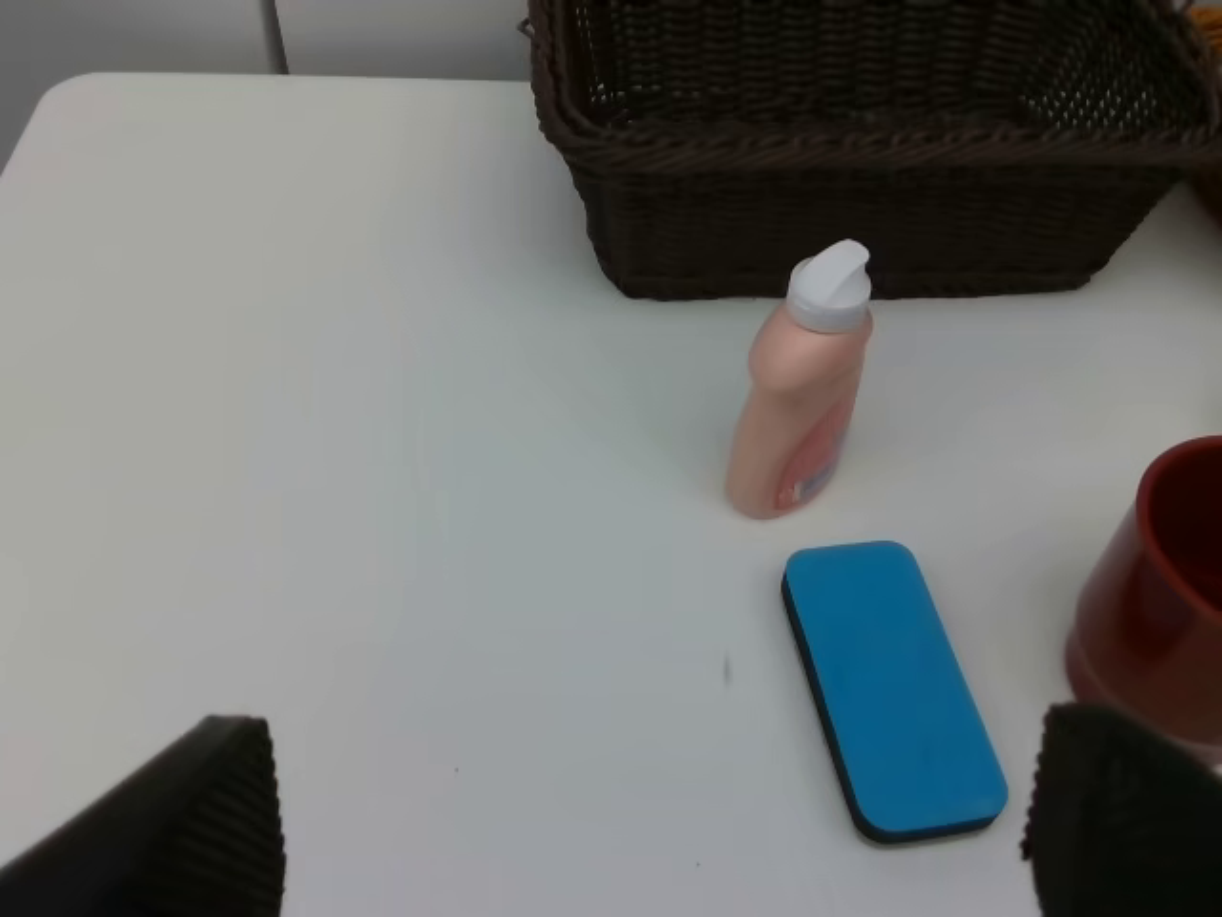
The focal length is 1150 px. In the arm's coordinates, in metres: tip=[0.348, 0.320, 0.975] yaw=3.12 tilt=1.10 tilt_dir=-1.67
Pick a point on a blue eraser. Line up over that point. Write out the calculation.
Blue eraser: pixel (896, 688)
Where the gripper would land: below the image
Gap right in the image ≈ 0.130 m
Gap up in the image ≈ 0.145 m
Image right, in the arm's axes = (cos(yaw), sin(yaw)) = (cos(3.12), sin(3.12)) = (-1.000, 0.022)
Image up, in the arm's axes = (-sin(yaw), cos(yaw)) = (-0.022, -1.000)
Move = gap right · image right + gap up · image up = 0.130 · (-1.000, 0.022) + 0.145 · (-0.022, -1.000) = (-0.133, -0.142) m
Goal = tip + move = (0.348, 0.320) + (-0.133, -0.142) = (0.215, 0.178) m
Length of the move = √((-0.133)² + (-0.142)²) = 0.195 m
Lined up before the move (within 0.02 m)? 0.195 ≥ 0.02, so no
